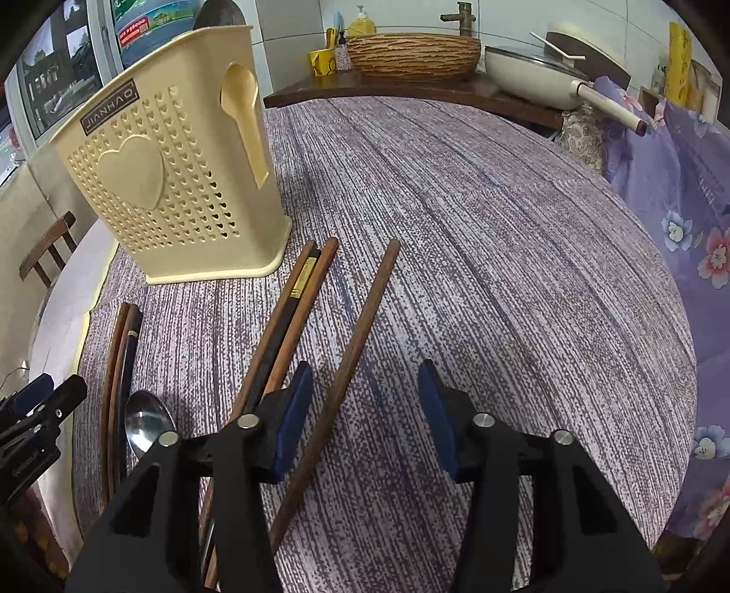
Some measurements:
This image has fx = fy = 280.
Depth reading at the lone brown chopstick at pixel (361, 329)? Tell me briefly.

About 14.9cm from the camera.

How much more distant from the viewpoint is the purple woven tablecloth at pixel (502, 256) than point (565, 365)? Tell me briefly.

The purple woven tablecloth at pixel (502, 256) is farther by 5.1cm.

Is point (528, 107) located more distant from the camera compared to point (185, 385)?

yes

